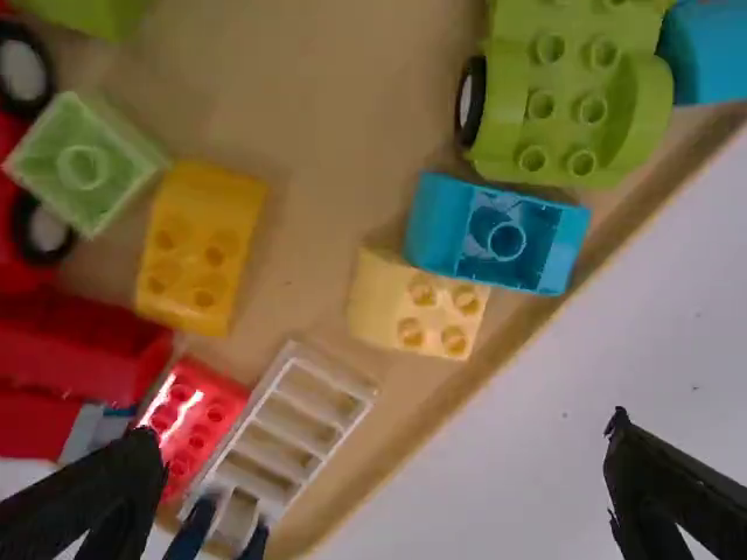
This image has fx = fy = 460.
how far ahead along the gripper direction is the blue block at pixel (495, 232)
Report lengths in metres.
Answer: I'd say 0.077 metres.
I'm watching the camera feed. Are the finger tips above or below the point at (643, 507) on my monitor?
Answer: In the shot, the finger tips are above the point at (643, 507).
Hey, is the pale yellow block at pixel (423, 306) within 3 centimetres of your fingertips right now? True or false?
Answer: False
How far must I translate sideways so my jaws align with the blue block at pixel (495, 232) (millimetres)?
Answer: It comes to 38 millimetres to the right.
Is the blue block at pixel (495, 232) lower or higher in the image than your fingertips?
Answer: The blue block at pixel (495, 232) is higher in the image.
